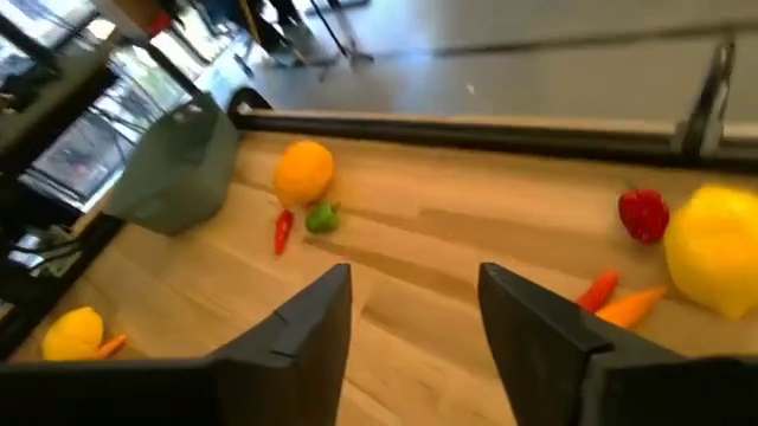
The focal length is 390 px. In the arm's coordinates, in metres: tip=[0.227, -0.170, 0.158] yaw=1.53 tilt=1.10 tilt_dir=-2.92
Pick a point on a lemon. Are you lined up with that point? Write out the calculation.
Lemon: at (712, 232)
Where the gripper would land if it went straight down: (533, 406)
Error right in the picture ≈ 0.114 m
Error up in the picture ≈ 0.065 m
Picture right, in the arm's axes = (cos(yaw), sin(yaw)) = (cos(1.53), sin(1.53)) = (0.041, 0.999)
Picture up, in the arm's axes = (-sin(yaw), cos(yaw)) = (-0.999, 0.041)
Move = error right × picture right + error up × picture up = 0.114 × (0.041, 0.999) + 0.065 × (-0.999, 0.041) = (-0.060, 0.117) m
Goal = tip + move = (0.227, -0.170) + (-0.060, 0.117) = (0.167, -0.053) m
Length of the move = √((-0.060)² + 0.117²) = 0.131 m
Lined up (within 0.02 m)? 0.131 ≥ 0.02, so no
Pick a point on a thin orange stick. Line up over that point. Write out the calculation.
Thin orange stick: at (624, 311)
Where the gripper would land if it went straight down: (533, 406)
Error right in the picture ≈ 0.065 m
Error up in the picture ≈ 0.046 m
Picture right, in the arm's axes = (cos(yaw), sin(yaw)) = (cos(1.53), sin(1.53)) = (0.041, 0.999)
Picture up, in the arm's axes = (-sin(yaw), cos(yaw)) = (-0.999, 0.041)
Move = error right × picture right + error up × picture up = 0.065 × (0.041, 0.999) + 0.046 × (-0.999, 0.041) = (-0.043, 0.067) m
Goal = tip + move = (0.227, -0.170) + (-0.043, 0.067) = (0.184, -0.103) m
Length of the move = √((-0.043)² + 0.067²) = 0.080 m
Already lined up (within 0.02 m)? 0.080 ≥ 0.02, so no
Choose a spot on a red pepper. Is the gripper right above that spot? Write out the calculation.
Red pepper: at (286, 219)
Where the gripper would land if it went straight down: (533, 406)
Error right in the picture ≈ -0.218 m
Error up in the picture ≈ 0.209 m
Picture right, in the arm's axes = (cos(yaw), sin(yaw)) = (cos(1.53), sin(1.53)) = (0.041, 0.999)
Picture up, in the arm's axes = (-sin(yaw), cos(yaw)) = (-0.999, 0.041)
Move = error right × picture right + error up × picture up = -0.218 × (0.041, 0.999) + 0.209 × (-0.999, 0.041) = (-0.218, -0.209) m
Goal = tip + move = (0.227, -0.170) + (-0.218, -0.209) = (0.009, -0.379) m
Length of the move = √((-0.218)² + (-0.209)²) = 0.302 m
Lined up (within 0.02 m)? 0.302 ≥ 0.02, so no
